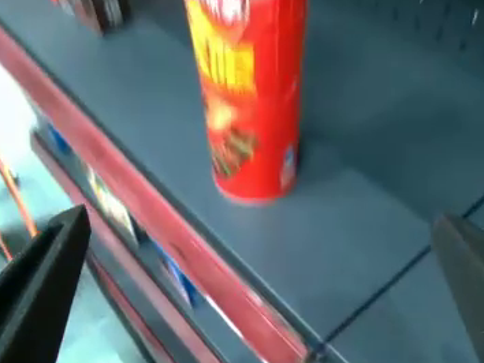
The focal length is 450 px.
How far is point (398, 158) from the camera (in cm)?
35.9
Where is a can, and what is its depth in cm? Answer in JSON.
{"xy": [248, 23], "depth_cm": 21.9}
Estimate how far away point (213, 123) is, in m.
0.281
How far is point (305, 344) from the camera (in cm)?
28.4
